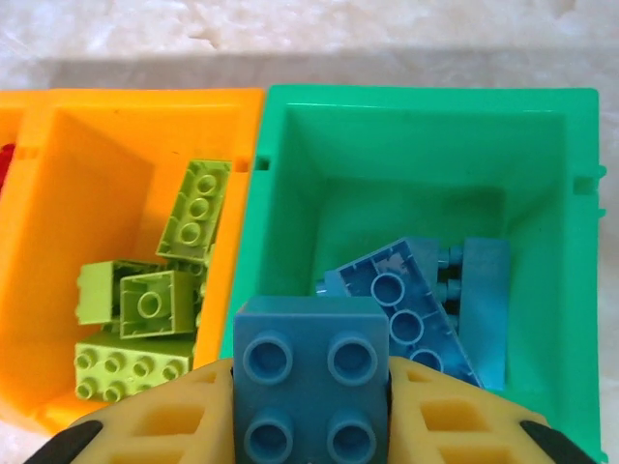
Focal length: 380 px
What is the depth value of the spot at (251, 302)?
approximately 8.1 centimeters
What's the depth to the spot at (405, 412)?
approximately 6.5 centimeters
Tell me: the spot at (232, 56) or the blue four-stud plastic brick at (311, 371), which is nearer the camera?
the blue four-stud plastic brick at (311, 371)
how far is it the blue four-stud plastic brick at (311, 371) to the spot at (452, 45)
approximately 22.3 centimeters
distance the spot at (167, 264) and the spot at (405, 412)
approximately 18.7 centimeters
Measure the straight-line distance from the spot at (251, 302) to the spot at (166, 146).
approximately 16.3 centimeters
